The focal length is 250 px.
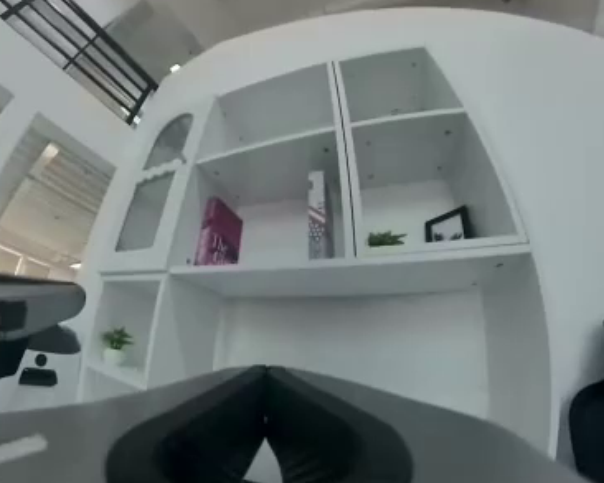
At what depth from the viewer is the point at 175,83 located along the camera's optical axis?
1.960 meters

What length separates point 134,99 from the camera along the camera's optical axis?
6.818 ft

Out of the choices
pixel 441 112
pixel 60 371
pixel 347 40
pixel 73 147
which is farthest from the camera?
pixel 73 147

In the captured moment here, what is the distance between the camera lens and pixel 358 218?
1.424 ft

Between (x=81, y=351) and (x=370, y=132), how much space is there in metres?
1.424

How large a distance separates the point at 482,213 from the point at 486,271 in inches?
5.04

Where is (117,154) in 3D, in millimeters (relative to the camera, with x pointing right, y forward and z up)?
(-1543, 1723, 768)

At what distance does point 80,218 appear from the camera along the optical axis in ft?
9.017

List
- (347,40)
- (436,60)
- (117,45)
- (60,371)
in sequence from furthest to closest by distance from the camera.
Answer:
(117,45) > (347,40) > (60,371) > (436,60)

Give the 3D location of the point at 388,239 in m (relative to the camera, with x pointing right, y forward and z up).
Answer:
(0.186, 0.531, 0.004)

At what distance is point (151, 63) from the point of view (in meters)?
3.025

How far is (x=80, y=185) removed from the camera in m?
2.141

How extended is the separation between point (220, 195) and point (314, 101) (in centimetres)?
44.9

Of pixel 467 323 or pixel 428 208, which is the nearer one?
pixel 467 323

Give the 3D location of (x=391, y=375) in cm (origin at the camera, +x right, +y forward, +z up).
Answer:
(21.2, 52.4, -30.3)

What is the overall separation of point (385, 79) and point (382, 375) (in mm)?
822

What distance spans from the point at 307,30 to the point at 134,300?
1.880 meters

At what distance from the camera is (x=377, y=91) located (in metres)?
0.732

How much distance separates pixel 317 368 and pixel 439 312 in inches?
12.61

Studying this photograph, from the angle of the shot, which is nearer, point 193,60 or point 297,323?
point 297,323

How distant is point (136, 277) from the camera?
1.734 ft

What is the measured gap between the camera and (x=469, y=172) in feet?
1.658

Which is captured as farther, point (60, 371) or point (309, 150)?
point (60, 371)
